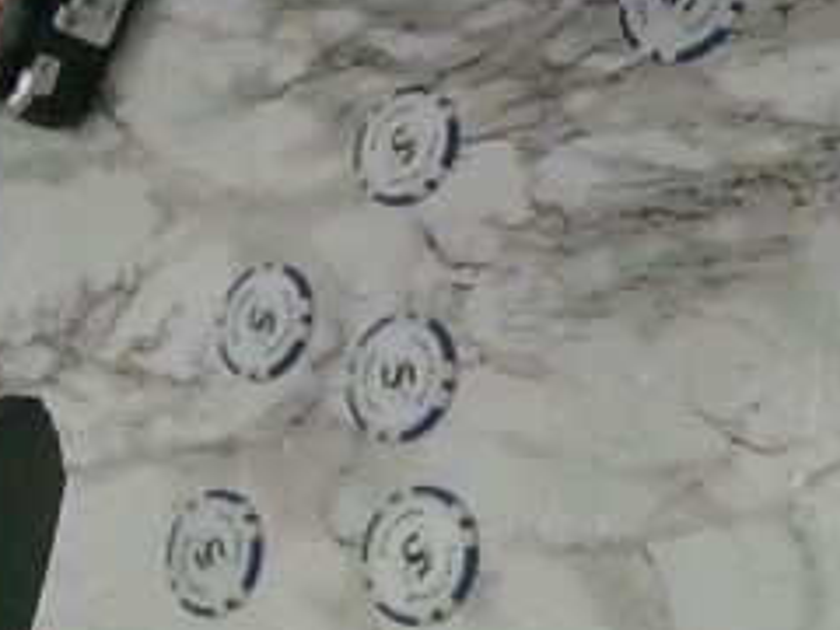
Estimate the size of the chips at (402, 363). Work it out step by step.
True size ≈ 4.0 cm
Edges: (402, 313), (402, 442)
Size in pixels = 442 - 313 = 129 px
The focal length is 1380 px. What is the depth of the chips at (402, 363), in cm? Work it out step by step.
Distance = focal length × true size / size in pixels = 1380 × 4.0 / 129 = 42.8 cm
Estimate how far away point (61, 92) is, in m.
0.53
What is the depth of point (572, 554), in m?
0.37
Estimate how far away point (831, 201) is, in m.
0.36
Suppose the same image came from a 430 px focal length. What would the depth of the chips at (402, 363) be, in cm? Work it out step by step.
Distance = focal length × true size / size in pixels = 430 × 4.0 / 129 = 13.3 cm
